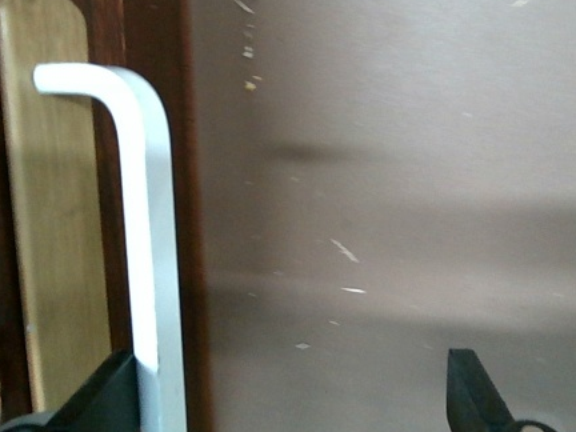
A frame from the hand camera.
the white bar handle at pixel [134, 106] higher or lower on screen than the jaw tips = higher
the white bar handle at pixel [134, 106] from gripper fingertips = 3.7in
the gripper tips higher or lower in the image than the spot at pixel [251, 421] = higher
